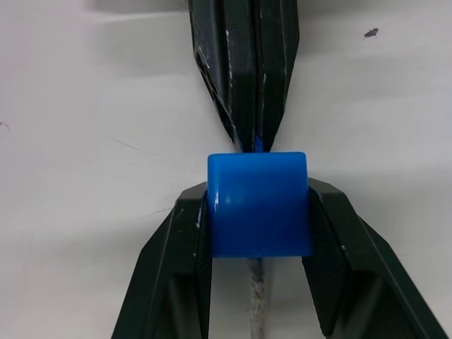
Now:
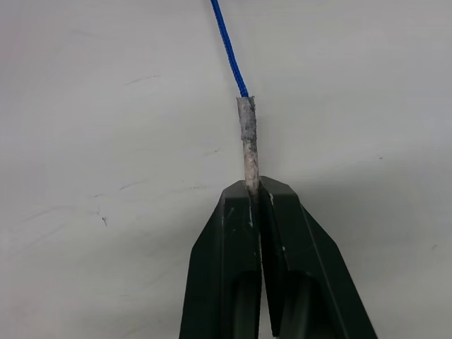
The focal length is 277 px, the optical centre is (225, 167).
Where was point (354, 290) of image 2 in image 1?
on the gripper
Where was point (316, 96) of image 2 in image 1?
hidden
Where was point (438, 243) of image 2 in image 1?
out of view
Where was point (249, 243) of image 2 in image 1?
on the gripper
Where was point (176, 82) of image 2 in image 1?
hidden
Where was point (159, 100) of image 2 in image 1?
hidden
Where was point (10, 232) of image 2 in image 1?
out of view
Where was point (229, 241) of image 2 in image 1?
on the gripper
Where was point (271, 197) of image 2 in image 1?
on the gripper
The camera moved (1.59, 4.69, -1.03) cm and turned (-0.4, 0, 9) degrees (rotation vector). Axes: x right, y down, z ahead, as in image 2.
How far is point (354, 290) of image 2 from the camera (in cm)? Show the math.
Match in image 1: it moves with the camera, so can't triangulate
Depth by eye ~ 5.9 cm
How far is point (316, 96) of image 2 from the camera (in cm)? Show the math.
Match in image 1: hidden, so can't triangulate
Depth by eye ~ 10.8 cm
